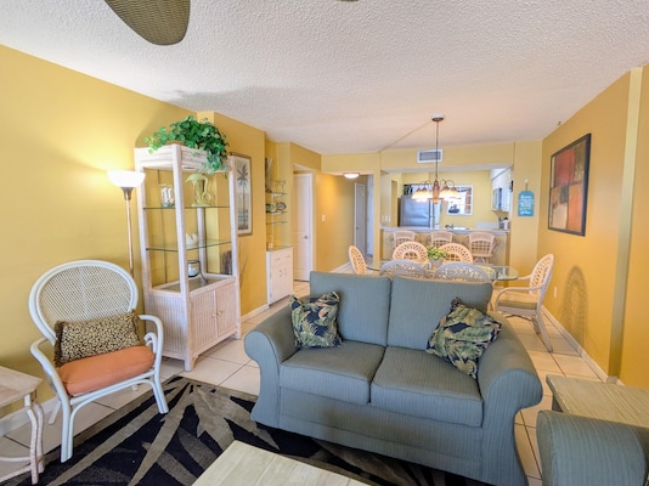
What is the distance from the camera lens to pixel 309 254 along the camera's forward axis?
582cm

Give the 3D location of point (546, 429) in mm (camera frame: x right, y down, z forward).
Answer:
(735, 615, 1087)

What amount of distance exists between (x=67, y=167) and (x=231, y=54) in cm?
143

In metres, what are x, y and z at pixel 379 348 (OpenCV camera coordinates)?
(0.38, 0.71, 2.22)

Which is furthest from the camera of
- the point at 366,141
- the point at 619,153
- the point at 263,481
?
the point at 366,141

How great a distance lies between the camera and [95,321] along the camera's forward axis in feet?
7.25

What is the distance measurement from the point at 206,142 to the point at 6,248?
4.97 ft

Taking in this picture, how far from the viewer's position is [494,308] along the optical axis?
135 inches

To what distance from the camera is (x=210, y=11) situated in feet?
5.28

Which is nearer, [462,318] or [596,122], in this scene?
[462,318]

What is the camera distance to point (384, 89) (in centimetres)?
268

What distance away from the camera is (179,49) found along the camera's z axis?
6.60 feet

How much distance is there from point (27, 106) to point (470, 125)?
410cm

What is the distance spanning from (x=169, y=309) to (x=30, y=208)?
47.2 inches

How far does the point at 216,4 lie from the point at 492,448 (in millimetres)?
2541

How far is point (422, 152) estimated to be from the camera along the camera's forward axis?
5306 mm

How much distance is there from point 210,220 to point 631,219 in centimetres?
358

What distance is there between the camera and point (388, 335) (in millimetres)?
2280

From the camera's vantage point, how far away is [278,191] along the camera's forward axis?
16.0ft

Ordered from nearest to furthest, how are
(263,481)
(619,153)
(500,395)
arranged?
(263,481) < (500,395) < (619,153)

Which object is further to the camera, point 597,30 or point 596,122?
point 596,122

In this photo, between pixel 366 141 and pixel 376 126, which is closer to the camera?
pixel 376 126

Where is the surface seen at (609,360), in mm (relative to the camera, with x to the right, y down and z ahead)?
(2240, 917, 2560)
